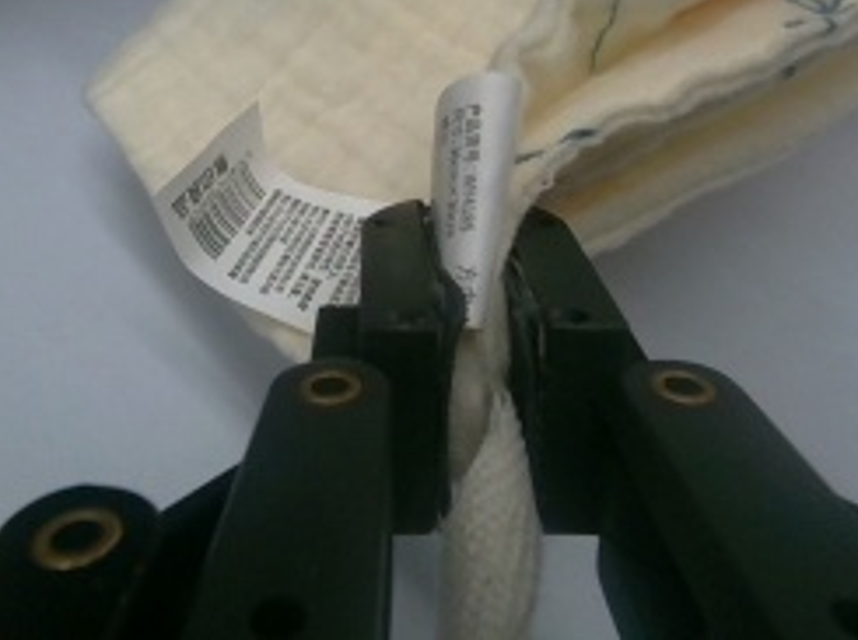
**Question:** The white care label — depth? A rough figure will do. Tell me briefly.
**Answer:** Estimated at 9 cm.

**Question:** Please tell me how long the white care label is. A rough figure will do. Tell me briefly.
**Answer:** That's around 3 cm.

